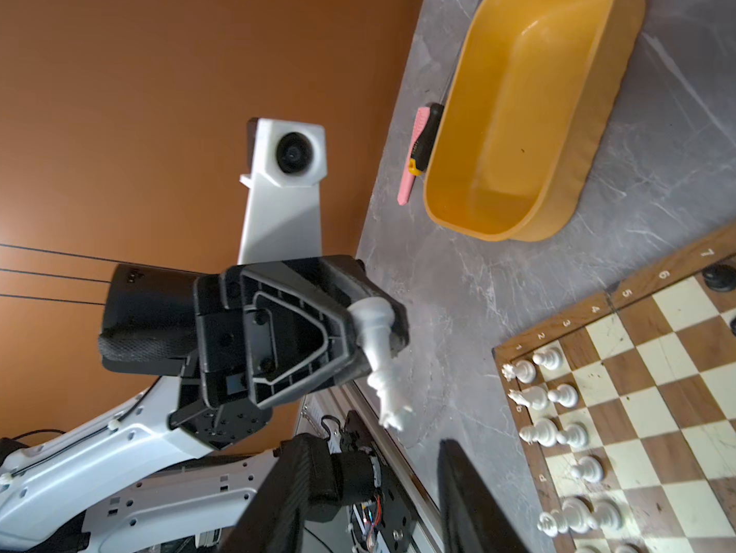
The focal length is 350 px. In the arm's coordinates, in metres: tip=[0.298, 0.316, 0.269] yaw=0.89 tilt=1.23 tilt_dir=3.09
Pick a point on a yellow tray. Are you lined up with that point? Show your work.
Yellow tray: pixel (531, 91)
Going straight down, the gripper lands at: (708, 431)
Offset right in the image ≈ -0.058 m
Offset up in the image ≈ 0.310 m
Image right, in the arm's axes = (cos(yaw), sin(yaw)) = (cos(0.89), sin(0.89)) = (0.629, 0.777)
Image up, in the arm's axes = (-sin(yaw), cos(yaw)) = (-0.777, 0.629)
Move = offset right × image right + offset up × image up = -0.058 × (0.629, 0.777) + 0.310 × (-0.777, 0.629) = (-0.277, 0.150) m
Goal = tip + move = (0.298, 0.316) + (-0.277, 0.150) = (0.021, 0.466) m
Distance to move = √((-0.277)² + 0.150²) = 0.315 m
Lined up (within 0.02 m)? 0.315 ≥ 0.02, so no
